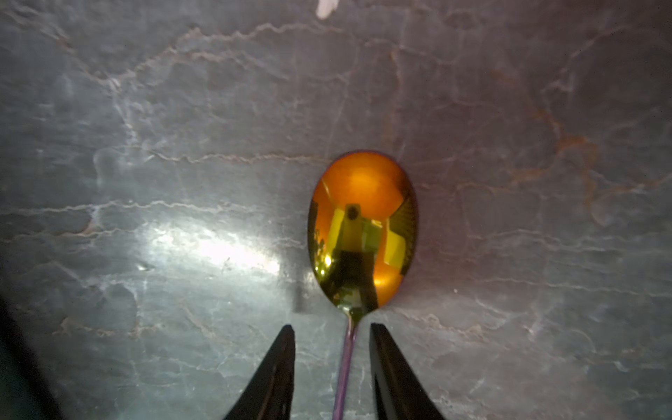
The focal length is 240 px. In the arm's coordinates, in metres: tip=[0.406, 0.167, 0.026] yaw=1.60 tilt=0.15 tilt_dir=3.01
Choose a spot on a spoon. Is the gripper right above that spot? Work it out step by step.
Spoon: pixel (363, 233)
Going straight down, the gripper lands at: (332, 315)
Gap right in the image ≈ 0.010 m
Gap up in the image ≈ 0.045 m
Image right, in the arm's axes = (cos(yaw), sin(yaw)) = (cos(1.60), sin(1.60)) = (-0.029, 1.000)
Image up, in the arm's axes = (-sin(yaw), cos(yaw)) = (-1.000, -0.029)
Move = gap right × image right + gap up × image up = 0.010 × (-0.029, 1.000) + 0.045 × (-1.000, -0.029) = (-0.045, 0.009) m
Goal = tip + move = (0.406, 0.167) + (-0.045, 0.009) = (0.361, 0.176) m
Distance to move = √((-0.045)² + 0.009²) = 0.046 m
Lined up (within 0.02 m)? 0.046 ≥ 0.02, so no
